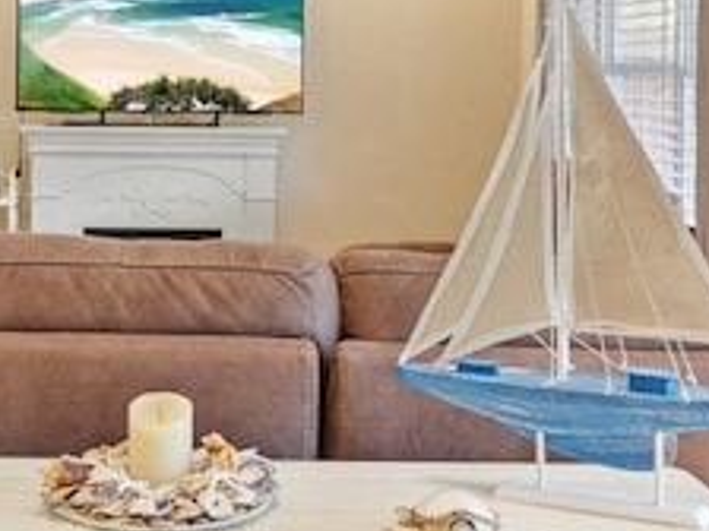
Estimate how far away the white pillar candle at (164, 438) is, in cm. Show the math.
Edges: (159, 391), (159, 485)
True span ≈ 11.6 cm
Apparent span = 485 − 391 = 94 px
Focal length ≈ 1260 px
Depth = focal length × true span / apparent span = 1260 × 11.6 / 94 = 155.5 cm
